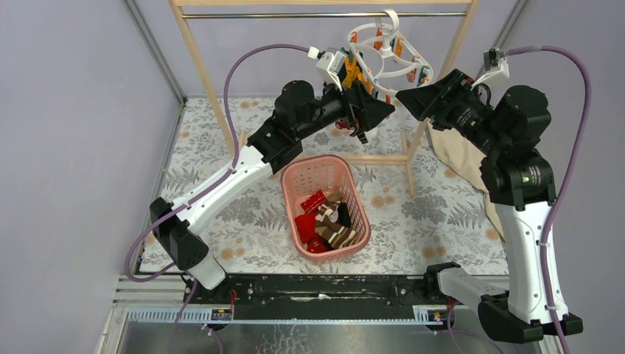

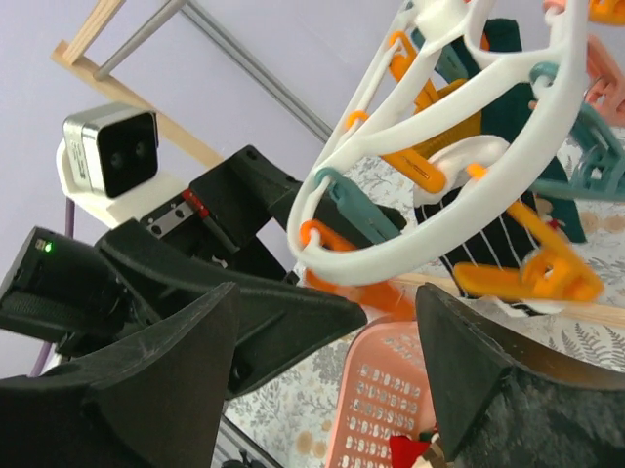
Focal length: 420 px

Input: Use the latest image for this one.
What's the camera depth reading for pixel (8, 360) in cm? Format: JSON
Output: {"result_cm": 73.3}
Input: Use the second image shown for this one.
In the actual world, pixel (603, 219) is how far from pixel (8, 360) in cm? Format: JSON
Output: {"result_cm": 96.5}
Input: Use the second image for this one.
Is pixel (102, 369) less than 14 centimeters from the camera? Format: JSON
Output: {"result": true}
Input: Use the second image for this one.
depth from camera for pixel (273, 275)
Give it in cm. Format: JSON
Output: {"result_cm": 28.4}
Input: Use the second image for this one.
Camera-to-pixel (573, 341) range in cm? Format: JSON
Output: {"result_cm": 51.8}
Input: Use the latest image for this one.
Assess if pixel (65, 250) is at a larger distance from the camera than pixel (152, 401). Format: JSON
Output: {"result": true}
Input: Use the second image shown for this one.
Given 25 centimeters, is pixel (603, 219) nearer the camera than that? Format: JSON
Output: {"result": false}
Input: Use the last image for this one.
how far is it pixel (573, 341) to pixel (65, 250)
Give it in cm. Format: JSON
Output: {"result_cm": 56.1}
